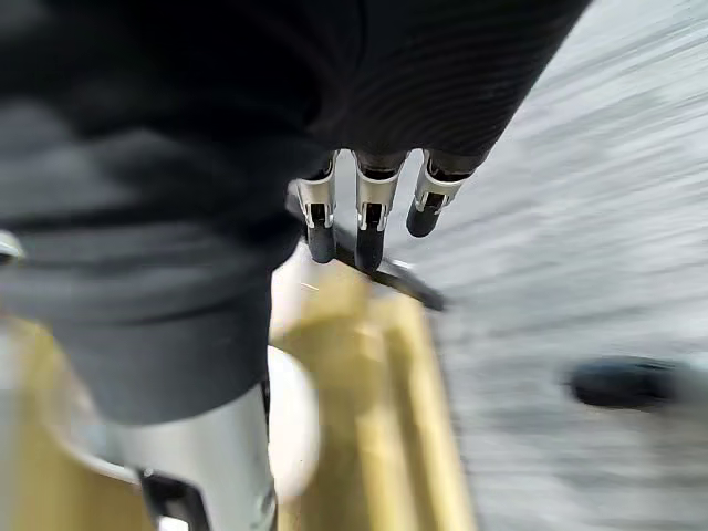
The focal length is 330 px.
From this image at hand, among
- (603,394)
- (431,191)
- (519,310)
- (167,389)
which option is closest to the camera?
(167,389)

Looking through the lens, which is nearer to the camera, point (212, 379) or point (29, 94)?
point (29, 94)

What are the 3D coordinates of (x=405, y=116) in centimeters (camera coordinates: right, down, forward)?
(1.2, -3.3, 6.8)

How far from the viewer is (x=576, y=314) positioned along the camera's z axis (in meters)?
0.494

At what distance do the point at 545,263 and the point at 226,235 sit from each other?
58.7cm

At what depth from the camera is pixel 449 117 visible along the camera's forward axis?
2.74 inches

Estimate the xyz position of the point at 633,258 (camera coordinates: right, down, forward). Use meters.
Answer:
(0.414, -0.027, 0.473)

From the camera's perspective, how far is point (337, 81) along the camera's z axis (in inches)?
2.13

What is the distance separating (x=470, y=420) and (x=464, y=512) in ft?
0.433

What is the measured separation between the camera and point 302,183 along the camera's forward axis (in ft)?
0.384

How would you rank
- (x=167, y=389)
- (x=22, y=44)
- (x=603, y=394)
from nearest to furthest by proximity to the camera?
(x=22, y=44)
(x=167, y=389)
(x=603, y=394)

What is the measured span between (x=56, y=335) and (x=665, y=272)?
62.8cm

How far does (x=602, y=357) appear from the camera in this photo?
466 mm

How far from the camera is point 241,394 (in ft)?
0.198

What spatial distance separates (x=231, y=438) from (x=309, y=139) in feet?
0.178

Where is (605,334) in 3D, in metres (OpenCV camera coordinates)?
(0.373, 0.082, 0.471)

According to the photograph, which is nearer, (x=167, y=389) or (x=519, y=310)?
(x=167, y=389)

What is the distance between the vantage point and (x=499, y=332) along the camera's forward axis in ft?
1.779

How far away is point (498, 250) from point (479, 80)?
563mm

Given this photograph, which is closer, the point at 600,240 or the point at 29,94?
the point at 29,94

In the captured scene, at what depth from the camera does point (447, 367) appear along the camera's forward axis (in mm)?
573

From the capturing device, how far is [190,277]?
0.160 ft

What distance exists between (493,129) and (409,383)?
18.45 inches
